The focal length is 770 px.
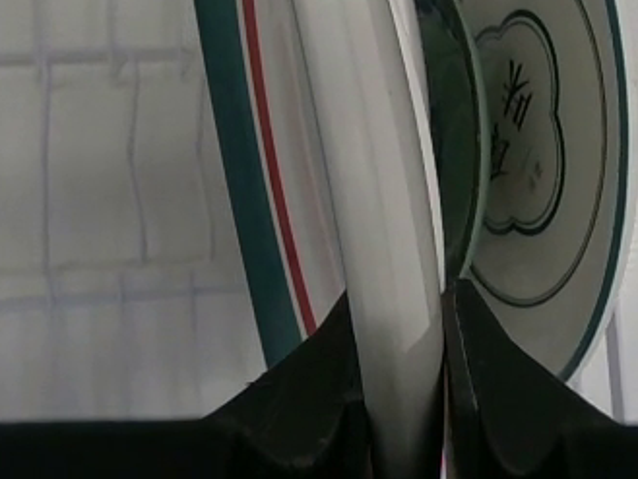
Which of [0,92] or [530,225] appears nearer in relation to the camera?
[530,225]

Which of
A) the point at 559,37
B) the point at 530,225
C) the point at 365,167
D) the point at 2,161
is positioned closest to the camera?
the point at 365,167

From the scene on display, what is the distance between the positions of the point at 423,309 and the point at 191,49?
11.80 inches

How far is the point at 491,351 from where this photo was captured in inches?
3.96

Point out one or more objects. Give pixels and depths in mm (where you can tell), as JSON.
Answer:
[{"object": "held plate", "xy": [297, 95]}, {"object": "dark teal plate", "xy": [452, 125], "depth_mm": 252}, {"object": "white motif plate", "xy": [536, 144], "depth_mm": 253}]

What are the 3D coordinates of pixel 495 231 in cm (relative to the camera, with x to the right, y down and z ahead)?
(6.7, -0.3, 28.4)

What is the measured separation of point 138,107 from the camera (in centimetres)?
37.3

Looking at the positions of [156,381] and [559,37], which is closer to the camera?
[559,37]

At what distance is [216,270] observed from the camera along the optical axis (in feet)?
1.224

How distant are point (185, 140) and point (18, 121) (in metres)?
0.076

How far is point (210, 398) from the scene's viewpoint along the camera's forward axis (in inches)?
14.66

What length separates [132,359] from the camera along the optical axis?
14.62 inches

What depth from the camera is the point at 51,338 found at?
37.0 cm

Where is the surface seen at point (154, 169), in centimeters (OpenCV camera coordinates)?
(-7.7, -3.4, 37.3)

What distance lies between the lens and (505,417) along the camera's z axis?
0.079 m

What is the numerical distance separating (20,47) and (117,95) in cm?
4.9

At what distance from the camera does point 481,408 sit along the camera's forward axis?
0.082 m

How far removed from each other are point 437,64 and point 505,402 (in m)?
0.191
